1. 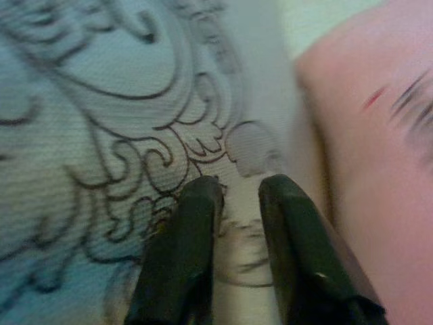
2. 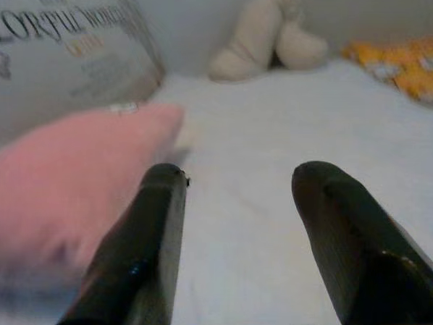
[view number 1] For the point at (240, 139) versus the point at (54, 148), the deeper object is the point at (240, 139).
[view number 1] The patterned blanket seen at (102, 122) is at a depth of 0.081 m.
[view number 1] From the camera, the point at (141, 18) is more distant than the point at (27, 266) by 0.033 m.
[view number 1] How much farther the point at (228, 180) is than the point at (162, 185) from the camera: 0.031 m.
